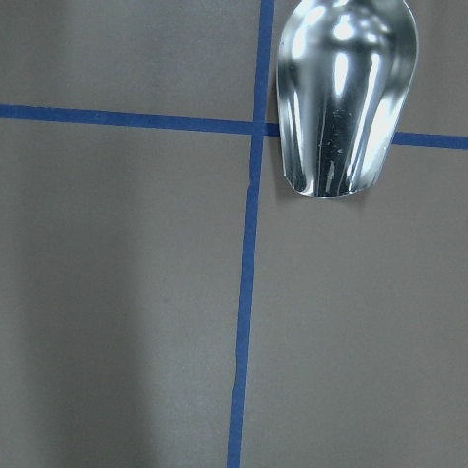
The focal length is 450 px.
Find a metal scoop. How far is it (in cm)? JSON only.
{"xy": [343, 93], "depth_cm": 31.8}
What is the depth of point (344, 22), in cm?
30.9
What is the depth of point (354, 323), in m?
0.360
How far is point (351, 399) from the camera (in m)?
0.364
